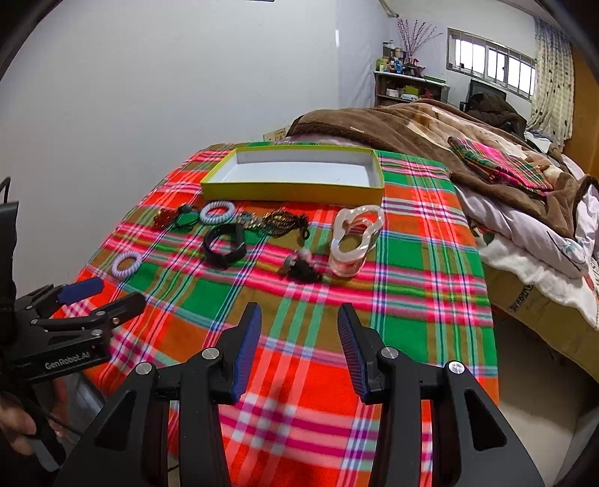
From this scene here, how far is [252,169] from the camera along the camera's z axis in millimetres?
420

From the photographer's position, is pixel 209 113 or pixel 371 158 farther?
pixel 209 113

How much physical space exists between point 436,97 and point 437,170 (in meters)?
2.028

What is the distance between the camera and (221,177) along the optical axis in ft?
1.290

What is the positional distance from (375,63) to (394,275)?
2493 millimetres

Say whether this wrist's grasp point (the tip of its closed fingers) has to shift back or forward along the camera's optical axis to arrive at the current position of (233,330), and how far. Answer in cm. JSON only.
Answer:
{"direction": "back", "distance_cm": 3.6}

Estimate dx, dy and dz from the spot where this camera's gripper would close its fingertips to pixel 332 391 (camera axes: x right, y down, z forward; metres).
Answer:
(0.026, 0.071, 0.023)

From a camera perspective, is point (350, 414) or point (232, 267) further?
point (232, 267)

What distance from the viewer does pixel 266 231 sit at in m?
0.284

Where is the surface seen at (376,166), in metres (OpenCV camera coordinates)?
(0.133, -0.146, 0.358)

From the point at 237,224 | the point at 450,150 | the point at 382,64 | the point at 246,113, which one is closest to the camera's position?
the point at 237,224

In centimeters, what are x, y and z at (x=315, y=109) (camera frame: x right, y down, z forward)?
(12.2, -101.6, 141.8)

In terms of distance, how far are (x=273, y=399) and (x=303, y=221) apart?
0.203 meters

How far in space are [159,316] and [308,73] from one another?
162.1 cm

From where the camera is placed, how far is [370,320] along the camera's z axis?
0.192 m

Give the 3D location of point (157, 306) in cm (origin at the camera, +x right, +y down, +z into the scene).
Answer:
(-15.4, 6.1, 21.3)

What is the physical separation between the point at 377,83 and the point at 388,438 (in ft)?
8.605

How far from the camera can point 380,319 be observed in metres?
0.192

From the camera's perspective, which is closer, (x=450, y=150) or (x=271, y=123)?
(x=450, y=150)

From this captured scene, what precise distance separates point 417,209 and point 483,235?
28.8cm

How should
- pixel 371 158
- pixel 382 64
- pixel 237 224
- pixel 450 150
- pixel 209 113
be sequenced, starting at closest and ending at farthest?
pixel 237 224, pixel 371 158, pixel 450 150, pixel 209 113, pixel 382 64

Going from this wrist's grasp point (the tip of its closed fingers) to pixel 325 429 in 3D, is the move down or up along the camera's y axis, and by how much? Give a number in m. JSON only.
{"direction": "down", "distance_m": 0.093}

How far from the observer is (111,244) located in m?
0.303

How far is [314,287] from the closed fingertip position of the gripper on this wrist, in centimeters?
9.6

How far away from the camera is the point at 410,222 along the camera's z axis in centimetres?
27.8

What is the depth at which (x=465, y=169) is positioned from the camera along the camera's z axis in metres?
0.511

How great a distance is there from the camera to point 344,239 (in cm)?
27.0
